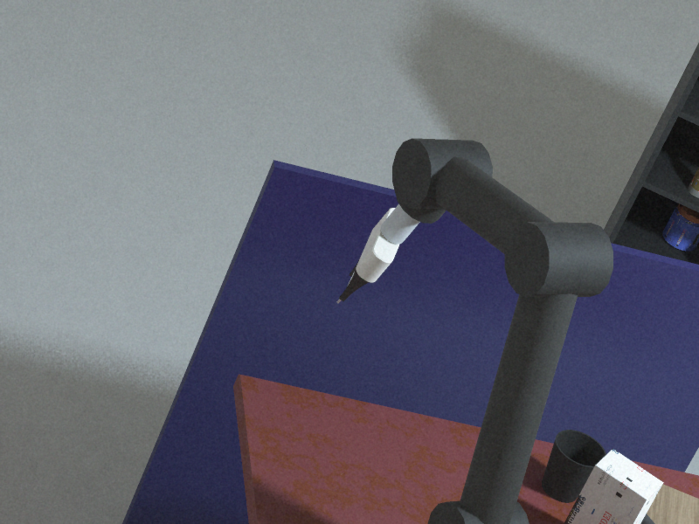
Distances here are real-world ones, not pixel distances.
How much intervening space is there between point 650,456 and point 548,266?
1.127 m

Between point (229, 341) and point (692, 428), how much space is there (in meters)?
0.849

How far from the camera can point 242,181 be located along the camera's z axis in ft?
19.430

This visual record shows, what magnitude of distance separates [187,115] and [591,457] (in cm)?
213.6

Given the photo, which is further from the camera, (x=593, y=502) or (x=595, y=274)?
(x=593, y=502)

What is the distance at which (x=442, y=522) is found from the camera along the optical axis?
3.786m

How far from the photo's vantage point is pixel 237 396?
4.109 meters

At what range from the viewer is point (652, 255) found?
14.340 ft

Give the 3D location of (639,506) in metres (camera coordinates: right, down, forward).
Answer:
(0.440, 0.371, 3.968)

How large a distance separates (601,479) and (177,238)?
6.103ft

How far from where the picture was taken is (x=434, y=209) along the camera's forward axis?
3928mm

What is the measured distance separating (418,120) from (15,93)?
1.076m

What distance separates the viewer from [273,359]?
14.432 ft

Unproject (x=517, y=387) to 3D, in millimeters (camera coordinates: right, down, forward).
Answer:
(237, 177, 3679)

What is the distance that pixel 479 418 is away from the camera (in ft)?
14.849

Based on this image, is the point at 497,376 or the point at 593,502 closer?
the point at 497,376

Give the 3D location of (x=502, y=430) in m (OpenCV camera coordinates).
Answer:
(0.217, 0.238, 3.705)

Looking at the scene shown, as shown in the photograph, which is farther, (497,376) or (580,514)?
(580,514)

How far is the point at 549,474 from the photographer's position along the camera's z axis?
163.49 inches

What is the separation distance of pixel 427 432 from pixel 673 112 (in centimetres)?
168.6

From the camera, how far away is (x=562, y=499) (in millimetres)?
4160
